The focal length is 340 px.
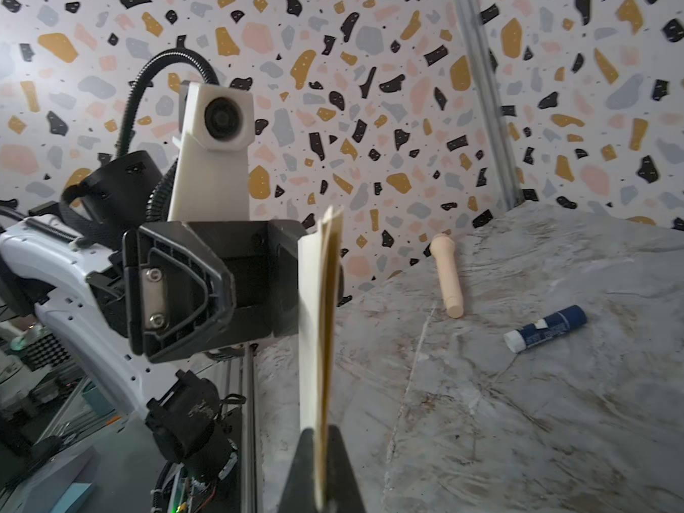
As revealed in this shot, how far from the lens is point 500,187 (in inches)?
33.94

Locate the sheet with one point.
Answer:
(318, 316)

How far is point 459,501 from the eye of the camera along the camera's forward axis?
13.82 inches

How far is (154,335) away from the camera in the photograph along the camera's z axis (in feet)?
0.532

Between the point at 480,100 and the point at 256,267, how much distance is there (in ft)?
2.515

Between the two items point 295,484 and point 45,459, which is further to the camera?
point 45,459

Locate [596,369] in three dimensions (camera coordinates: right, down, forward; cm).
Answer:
(28.9, 12.1, 41.4)

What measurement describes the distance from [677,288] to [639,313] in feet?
0.201

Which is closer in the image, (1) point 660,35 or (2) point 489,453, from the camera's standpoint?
(2) point 489,453

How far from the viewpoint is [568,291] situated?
53.1 centimetres

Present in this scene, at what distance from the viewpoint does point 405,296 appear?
69.2 centimetres

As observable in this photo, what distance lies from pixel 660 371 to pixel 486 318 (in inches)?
7.96

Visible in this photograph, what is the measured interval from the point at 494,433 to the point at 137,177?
16.82 inches

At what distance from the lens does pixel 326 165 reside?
75.6 centimetres

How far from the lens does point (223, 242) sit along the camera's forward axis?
0.193m

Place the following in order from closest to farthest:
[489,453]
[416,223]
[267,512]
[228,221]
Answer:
[228,221] → [489,453] → [267,512] → [416,223]

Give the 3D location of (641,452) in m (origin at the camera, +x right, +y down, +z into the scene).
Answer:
(0.269, 0.165, 0.331)

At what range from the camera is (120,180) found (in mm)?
230
